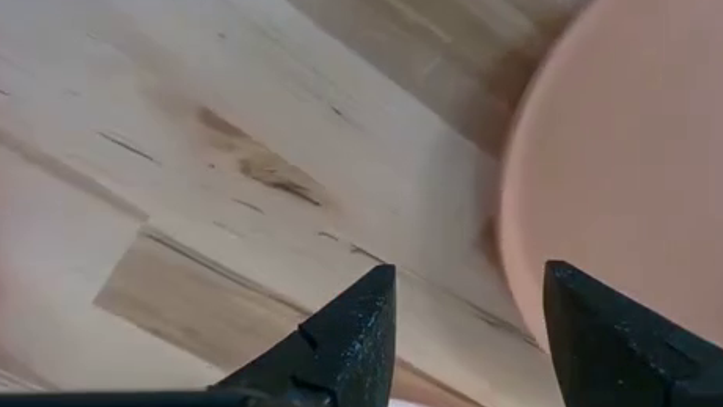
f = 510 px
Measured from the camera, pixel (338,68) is 17.3 centimeters away.
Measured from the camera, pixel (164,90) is 17.6 centimeters away.
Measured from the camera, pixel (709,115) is 17.5 centimeters away.
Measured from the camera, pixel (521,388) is 21.6 centimeters away.
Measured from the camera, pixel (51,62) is 17.4 centimeters away.
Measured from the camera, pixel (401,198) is 18.8 centimeters away.
